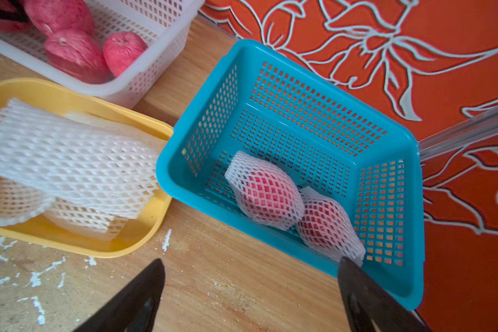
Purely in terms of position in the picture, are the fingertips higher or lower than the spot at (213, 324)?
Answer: The fingertips are higher in the picture.
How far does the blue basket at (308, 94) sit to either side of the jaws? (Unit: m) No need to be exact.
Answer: Around 0.10 m to the right.
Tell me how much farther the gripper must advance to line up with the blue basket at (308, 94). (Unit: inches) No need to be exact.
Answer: I'd say 11 in.
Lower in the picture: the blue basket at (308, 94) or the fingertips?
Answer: The fingertips are lower in the picture.
